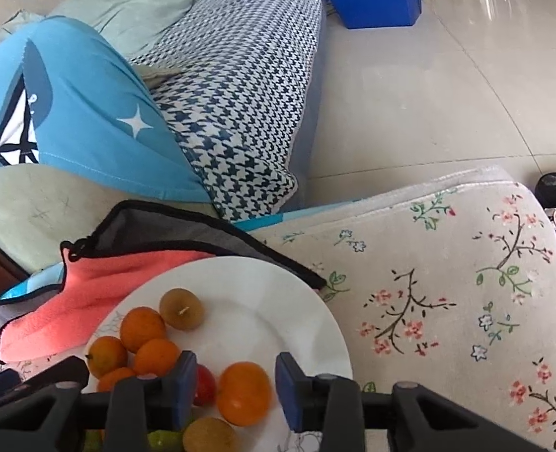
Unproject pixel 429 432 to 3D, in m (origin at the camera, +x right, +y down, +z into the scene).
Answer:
(0.032, 0.040, 0.062)

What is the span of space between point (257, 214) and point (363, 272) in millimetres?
240

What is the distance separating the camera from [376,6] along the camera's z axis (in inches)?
51.79

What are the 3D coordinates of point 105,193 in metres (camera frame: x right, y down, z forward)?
(-0.153, -0.033, 0.307)

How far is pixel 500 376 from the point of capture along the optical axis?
0.154 m

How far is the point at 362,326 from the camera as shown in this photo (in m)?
0.203

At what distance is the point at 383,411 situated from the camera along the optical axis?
0.084 meters

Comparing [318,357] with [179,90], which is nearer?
[318,357]

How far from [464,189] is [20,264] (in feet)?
1.751

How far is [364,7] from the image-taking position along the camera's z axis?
134.2 centimetres

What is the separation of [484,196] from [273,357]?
0.179m

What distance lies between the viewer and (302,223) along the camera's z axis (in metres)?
0.280

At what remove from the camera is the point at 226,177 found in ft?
1.297

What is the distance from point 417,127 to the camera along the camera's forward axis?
2.808 feet

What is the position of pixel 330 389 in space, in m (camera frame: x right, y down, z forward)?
(0.014, 0.041, 0.087)

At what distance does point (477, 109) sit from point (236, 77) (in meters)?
0.665

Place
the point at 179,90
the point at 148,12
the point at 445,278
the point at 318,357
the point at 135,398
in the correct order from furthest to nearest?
the point at 148,12 > the point at 179,90 > the point at 445,278 > the point at 318,357 > the point at 135,398

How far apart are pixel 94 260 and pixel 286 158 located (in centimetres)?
40.5

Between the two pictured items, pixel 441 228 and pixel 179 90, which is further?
pixel 179 90

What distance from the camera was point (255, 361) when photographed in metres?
0.199

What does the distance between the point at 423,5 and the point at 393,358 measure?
6.032 feet

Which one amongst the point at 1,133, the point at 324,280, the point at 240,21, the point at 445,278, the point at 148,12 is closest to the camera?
the point at 445,278

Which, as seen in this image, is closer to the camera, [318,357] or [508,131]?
[318,357]
